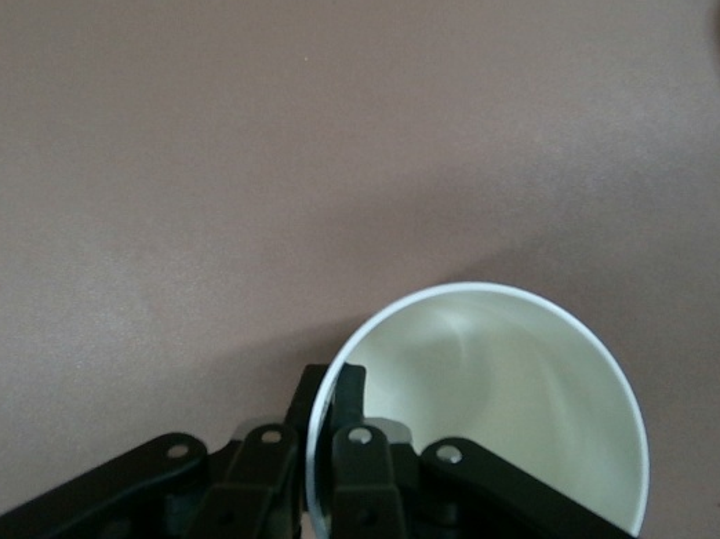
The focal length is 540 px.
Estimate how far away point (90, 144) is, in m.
0.224
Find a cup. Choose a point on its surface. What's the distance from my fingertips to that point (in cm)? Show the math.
Where the fingertips would meet: at (330, 416), depth ~ 16.4 cm
Cup: at (484, 363), depth ~ 19.9 cm
Forward = object depth - fingertip depth = 19.9 - 16.4 = 3.5 cm
Right of the fingertips ~ 5.5 cm
Down from the fingertips ~ -0.7 cm
Straight-line distance = sqrt(forward**2 + right**2 + down**2) = sqrt(3.5**2 + 5.5**2 + (-0.7)**2) = 6.6 cm
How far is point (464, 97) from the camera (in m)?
0.237
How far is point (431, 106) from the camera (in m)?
0.235
